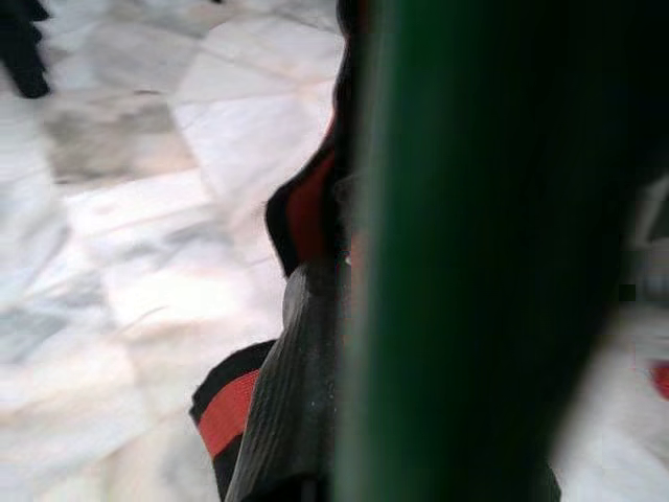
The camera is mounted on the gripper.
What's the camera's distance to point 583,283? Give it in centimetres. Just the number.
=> 10.4
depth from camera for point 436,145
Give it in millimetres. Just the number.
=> 83
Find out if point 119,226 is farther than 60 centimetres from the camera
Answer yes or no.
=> Yes.
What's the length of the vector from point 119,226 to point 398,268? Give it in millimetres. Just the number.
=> 984
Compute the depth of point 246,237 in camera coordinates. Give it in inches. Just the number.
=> 37.4
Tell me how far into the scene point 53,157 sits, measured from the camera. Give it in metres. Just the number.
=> 0.999
